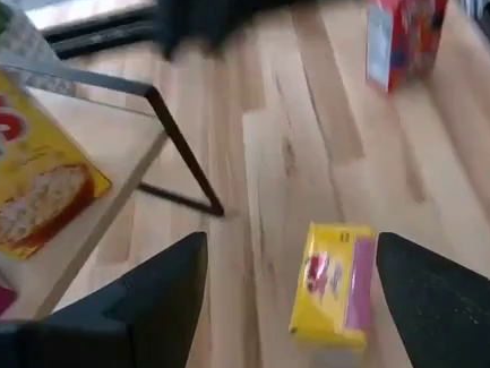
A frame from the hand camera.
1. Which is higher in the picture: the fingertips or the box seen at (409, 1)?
the box seen at (409, 1)
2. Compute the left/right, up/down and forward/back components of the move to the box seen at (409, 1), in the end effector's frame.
right by 12.8 centimeters / up by 10.3 centimeters / forward by 29.2 centimeters
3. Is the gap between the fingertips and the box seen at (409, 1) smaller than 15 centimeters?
nope
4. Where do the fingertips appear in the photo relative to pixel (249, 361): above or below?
above
